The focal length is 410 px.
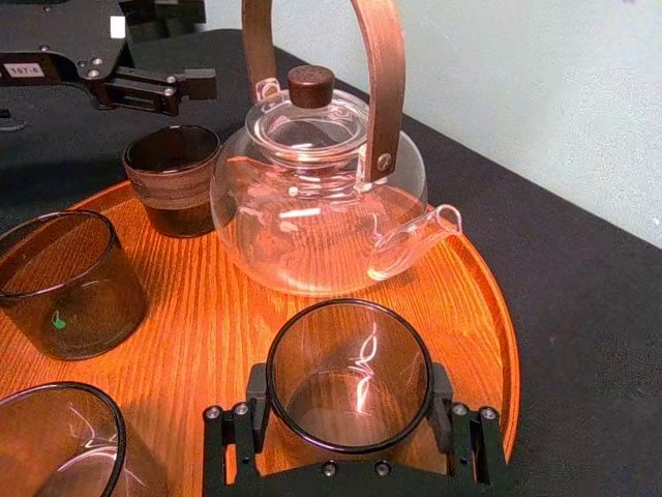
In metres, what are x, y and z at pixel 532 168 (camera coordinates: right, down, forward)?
(0.184, -0.080, 0.376)

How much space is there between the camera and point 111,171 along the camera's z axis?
0.389m

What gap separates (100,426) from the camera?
7.15 inches

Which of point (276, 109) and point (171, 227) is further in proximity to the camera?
point (171, 227)

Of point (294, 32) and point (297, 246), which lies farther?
point (294, 32)

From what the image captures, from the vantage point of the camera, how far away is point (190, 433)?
0.674 feet

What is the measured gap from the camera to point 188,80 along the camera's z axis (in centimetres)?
25.9

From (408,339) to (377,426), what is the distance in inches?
1.79

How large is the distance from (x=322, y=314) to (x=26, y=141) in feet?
1.429

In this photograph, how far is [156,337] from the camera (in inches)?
9.75

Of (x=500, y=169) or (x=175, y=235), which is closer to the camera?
(x=175, y=235)

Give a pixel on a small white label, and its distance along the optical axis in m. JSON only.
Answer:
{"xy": [23, 70], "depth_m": 0.252}

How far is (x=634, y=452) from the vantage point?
0.202 m

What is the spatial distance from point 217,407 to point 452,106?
0.380 m

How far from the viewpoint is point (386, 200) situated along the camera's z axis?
222 millimetres

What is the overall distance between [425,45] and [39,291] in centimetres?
39.8

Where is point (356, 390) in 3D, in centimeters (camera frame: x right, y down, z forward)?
(1.2, 6.8, 20.4)

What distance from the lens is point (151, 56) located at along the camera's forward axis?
635 mm
